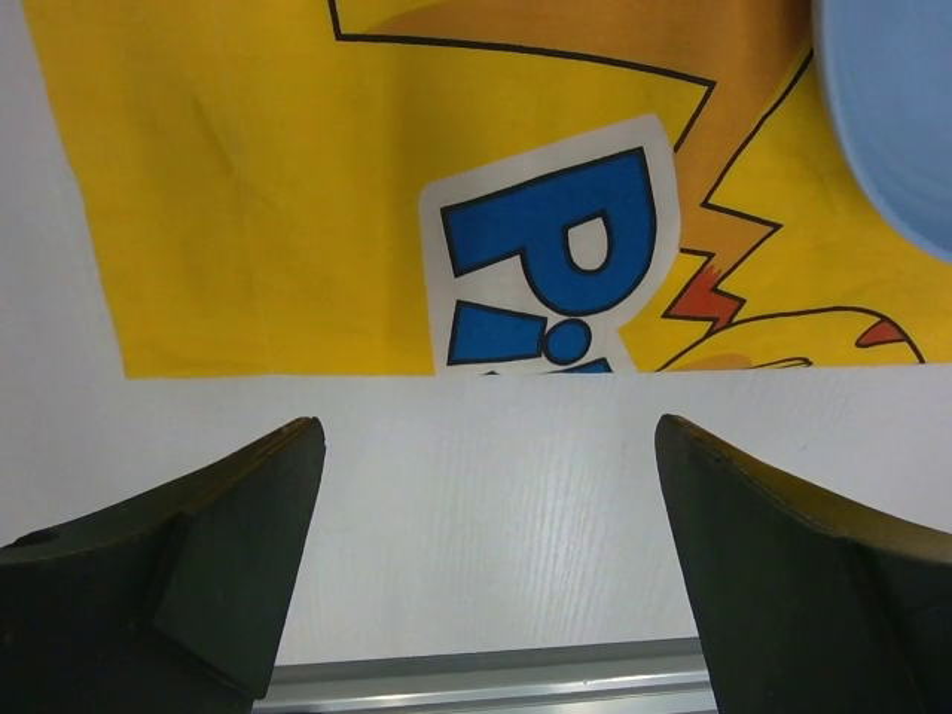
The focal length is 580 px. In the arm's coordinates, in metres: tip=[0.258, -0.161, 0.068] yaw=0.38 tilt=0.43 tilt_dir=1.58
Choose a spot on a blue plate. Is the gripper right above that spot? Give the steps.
Blue plate: pixel (884, 51)
Spot straight below the gripper: (463, 341)
Gap right in the image ≈ 0.120 m
Gap up in the image ≈ 0.085 m
Image right, in the arm's axes = (cos(yaw), sin(yaw)) = (cos(0.38), sin(0.38)) = (0.929, 0.371)
Image up, in the arm's axes = (-sin(yaw), cos(yaw)) = (-0.371, 0.929)
Move = gap right × image right + gap up × image up = 0.120 × (0.929, 0.371) + 0.085 × (-0.371, 0.929) = (0.080, 0.123) m
Goal = tip + move = (0.258, -0.161) + (0.080, 0.123) = (0.338, -0.038) m
Distance to move = √(0.080² + 0.123²) = 0.147 m
Lined up (within 0.02 m)? 0.147 ≥ 0.02, so no
